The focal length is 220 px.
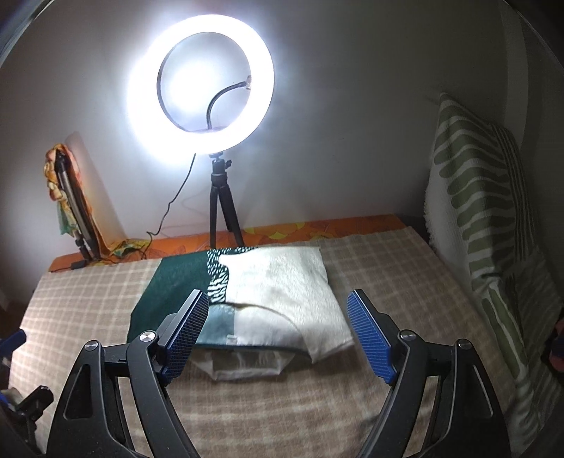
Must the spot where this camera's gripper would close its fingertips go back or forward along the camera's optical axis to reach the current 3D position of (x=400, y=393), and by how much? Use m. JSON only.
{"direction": "back", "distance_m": 0.086}

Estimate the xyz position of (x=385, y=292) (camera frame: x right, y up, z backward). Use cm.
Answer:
(20.9, -11.2, -37.1)

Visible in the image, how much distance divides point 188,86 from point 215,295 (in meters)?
0.36

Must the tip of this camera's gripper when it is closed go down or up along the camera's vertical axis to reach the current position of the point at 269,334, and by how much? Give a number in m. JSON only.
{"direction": "down", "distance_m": 0.098}

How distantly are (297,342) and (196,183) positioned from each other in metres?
0.37

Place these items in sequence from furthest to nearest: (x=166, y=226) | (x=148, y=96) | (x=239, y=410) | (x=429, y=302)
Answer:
(x=166, y=226) → (x=429, y=302) → (x=148, y=96) → (x=239, y=410)

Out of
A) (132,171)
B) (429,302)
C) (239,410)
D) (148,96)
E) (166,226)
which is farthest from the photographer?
(166,226)

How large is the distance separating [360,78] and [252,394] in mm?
605

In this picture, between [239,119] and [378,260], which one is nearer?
[239,119]

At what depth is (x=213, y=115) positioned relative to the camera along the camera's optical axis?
0.33 metres

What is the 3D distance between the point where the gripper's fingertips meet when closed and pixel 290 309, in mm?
184

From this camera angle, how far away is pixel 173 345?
0.228 feet

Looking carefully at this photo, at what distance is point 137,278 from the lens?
40.5 centimetres

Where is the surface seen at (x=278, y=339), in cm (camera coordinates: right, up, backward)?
(0.3, -13.9, -26.3)

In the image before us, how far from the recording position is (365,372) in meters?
0.25

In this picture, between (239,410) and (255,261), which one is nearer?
(239,410)

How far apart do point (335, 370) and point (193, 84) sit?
1.719 feet

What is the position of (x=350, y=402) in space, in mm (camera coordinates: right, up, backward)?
(101, -231, -217)

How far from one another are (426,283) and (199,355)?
1.477 feet

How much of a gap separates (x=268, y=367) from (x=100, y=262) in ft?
1.69

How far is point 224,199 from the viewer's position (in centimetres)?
40.4

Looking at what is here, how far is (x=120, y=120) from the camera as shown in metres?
0.32

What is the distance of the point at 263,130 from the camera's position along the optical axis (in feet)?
1.33

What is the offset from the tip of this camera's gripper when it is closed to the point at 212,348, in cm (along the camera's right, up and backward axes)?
(-9.0, -12.1, -13.0)

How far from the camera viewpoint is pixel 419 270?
407 millimetres

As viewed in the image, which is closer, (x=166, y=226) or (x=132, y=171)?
(x=132, y=171)

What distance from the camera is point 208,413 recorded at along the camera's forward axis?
207mm
